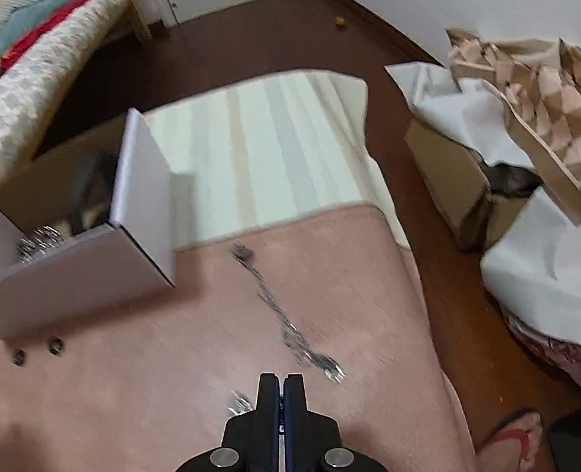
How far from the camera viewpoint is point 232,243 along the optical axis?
0.804ft

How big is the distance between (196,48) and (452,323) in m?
1.652

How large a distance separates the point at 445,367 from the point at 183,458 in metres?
0.544

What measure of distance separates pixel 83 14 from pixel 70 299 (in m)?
1.354

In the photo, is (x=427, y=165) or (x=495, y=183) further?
(x=427, y=165)

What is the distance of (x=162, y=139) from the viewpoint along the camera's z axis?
34.1 centimetres

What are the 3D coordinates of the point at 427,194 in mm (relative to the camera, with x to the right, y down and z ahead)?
(320, -104, 815)

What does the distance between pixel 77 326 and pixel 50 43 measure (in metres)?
1.077

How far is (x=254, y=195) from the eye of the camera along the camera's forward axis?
26.8 centimetres

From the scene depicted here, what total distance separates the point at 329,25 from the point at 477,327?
148.6cm

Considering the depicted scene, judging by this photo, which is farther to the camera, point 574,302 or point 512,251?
point 512,251

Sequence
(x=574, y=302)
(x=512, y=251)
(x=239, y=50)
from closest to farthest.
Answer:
1. (x=574, y=302)
2. (x=512, y=251)
3. (x=239, y=50)

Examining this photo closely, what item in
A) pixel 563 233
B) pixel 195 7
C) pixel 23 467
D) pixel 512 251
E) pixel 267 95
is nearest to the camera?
pixel 23 467

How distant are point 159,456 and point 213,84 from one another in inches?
53.55

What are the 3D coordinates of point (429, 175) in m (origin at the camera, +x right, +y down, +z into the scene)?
(0.286, -0.132, 0.710)

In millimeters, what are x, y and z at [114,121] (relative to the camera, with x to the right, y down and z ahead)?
(-133, -93, 249)

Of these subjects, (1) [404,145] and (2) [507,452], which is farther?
(1) [404,145]

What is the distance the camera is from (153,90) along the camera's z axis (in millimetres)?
1395

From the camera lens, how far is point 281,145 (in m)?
0.298

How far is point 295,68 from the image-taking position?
126.7 cm

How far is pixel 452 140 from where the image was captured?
62.8 cm

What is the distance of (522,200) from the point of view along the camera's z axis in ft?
1.730

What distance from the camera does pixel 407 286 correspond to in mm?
207
